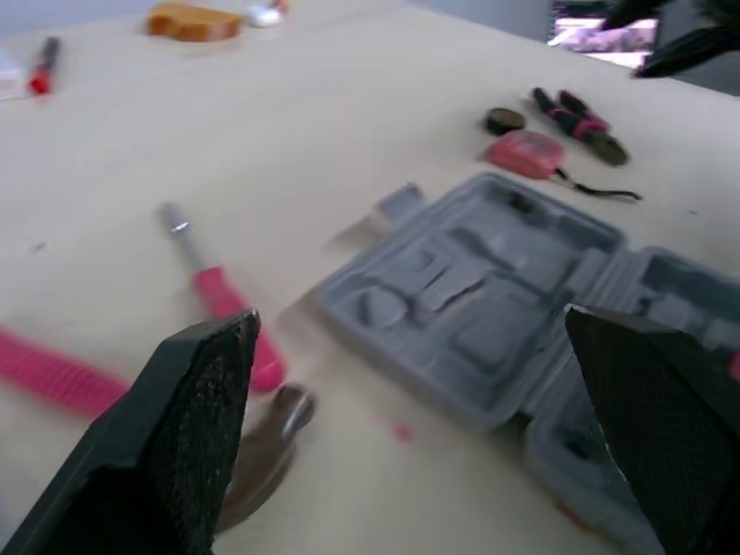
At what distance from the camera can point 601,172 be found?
41.6 cm

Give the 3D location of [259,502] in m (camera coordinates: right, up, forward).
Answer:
(-0.043, -0.083, 0.169)

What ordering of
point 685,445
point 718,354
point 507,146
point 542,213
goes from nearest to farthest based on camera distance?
point 685,445
point 718,354
point 542,213
point 507,146

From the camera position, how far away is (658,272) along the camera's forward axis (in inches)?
11.60

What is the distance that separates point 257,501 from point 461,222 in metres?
0.220

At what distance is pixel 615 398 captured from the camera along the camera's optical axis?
0.275 feet

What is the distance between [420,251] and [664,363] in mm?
226

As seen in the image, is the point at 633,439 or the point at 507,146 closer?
the point at 633,439

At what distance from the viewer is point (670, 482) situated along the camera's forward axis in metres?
0.069

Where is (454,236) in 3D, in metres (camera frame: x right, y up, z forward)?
(0.054, 0.029, 0.309)

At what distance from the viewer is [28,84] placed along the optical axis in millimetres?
405

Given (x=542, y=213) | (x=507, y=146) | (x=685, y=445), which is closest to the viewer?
(x=685, y=445)

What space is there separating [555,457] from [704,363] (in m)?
0.138

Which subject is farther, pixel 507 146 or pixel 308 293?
pixel 507 146

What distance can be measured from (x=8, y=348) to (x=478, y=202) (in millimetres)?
296

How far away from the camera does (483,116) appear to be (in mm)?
482

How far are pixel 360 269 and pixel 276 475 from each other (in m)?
0.126

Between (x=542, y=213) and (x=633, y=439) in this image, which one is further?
(x=542, y=213)

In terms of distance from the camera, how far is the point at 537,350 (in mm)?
237

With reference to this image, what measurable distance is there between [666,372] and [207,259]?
25.3cm

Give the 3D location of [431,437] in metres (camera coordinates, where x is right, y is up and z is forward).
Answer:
(0.026, -0.072, 0.210)

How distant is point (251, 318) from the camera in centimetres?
10.0

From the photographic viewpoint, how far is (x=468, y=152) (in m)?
0.421
